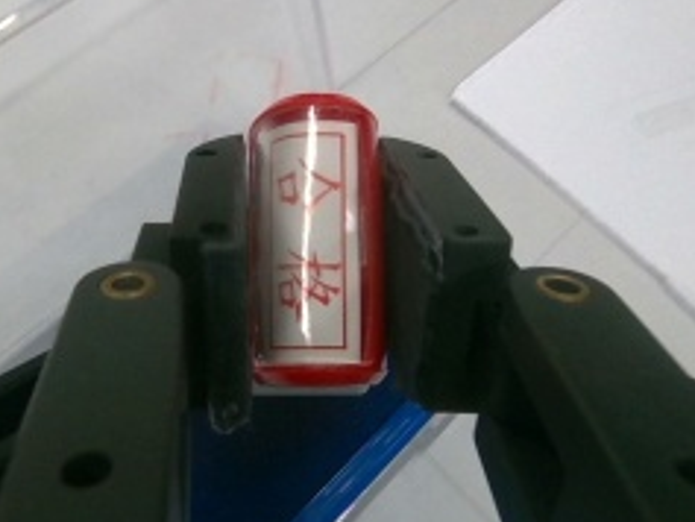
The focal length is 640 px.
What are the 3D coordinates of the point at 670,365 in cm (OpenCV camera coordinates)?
(3.3, 1.1, 7.1)

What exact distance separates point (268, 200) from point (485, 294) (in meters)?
0.039

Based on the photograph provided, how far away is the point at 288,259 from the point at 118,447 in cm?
5.2

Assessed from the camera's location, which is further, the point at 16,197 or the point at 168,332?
the point at 16,197

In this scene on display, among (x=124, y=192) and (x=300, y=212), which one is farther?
(x=124, y=192)

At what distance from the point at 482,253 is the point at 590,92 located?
0.187 metres

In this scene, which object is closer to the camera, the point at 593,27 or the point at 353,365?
the point at 353,365

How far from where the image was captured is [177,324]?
71 mm

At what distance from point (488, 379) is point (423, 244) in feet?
0.066

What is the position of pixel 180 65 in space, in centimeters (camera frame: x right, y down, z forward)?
(-6.1, -7.2, 22.6)

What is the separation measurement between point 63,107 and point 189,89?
45 mm

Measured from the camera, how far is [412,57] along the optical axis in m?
0.243

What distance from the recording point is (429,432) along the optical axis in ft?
0.632

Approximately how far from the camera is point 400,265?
100mm

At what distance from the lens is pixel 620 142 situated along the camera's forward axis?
0.788ft

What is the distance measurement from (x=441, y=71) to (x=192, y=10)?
0.097 m

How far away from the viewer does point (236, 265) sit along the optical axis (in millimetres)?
83

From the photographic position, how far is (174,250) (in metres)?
0.084

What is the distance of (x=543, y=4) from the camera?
10.29 inches

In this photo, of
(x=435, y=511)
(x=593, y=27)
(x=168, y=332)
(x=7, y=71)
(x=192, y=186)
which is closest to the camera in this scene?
(x=168, y=332)

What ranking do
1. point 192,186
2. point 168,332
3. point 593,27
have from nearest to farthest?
1. point 168,332
2. point 192,186
3. point 593,27

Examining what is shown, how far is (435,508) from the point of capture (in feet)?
0.610

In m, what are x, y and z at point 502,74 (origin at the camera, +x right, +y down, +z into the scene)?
(0.057, -0.070, 0.245)
